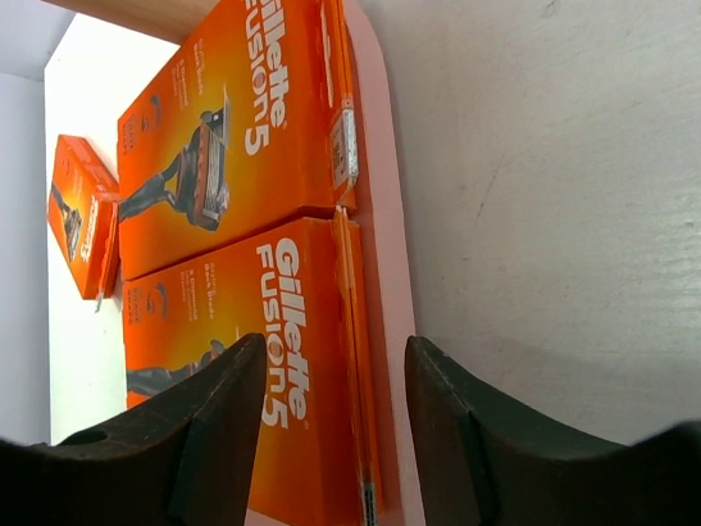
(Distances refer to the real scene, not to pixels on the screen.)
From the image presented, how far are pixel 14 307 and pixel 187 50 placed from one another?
2.001 ft

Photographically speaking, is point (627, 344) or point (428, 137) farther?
point (428, 137)

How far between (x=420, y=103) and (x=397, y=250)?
6.0 cm

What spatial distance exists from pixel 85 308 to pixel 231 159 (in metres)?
0.413

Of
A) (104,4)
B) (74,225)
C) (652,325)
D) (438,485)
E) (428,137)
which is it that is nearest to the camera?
(438,485)

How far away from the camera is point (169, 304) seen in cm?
22.9

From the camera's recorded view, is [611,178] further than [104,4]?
No

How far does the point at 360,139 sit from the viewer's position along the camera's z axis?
176 millimetres

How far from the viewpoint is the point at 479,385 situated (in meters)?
0.100

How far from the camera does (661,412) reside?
0.130 meters

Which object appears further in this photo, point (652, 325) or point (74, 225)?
point (74, 225)

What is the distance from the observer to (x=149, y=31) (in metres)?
0.228

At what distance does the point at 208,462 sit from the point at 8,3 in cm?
68.2

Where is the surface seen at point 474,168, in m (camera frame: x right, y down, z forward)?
(0.042, -0.032, 0.175)

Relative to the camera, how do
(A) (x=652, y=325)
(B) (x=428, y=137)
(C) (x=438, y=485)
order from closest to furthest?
(C) (x=438, y=485)
(A) (x=652, y=325)
(B) (x=428, y=137)

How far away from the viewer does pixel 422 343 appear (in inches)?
5.20

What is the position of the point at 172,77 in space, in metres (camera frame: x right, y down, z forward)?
(-0.083, -0.086, 0.234)

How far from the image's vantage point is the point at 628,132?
0.456 ft

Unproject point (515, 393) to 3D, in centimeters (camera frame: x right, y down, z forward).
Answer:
(5.2, 4.1, 16.0)

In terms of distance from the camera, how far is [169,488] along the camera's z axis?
2.70 inches

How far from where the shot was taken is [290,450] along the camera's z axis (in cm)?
15.7

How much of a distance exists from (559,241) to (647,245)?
24 mm

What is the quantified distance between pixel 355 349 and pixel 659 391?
8.2 centimetres
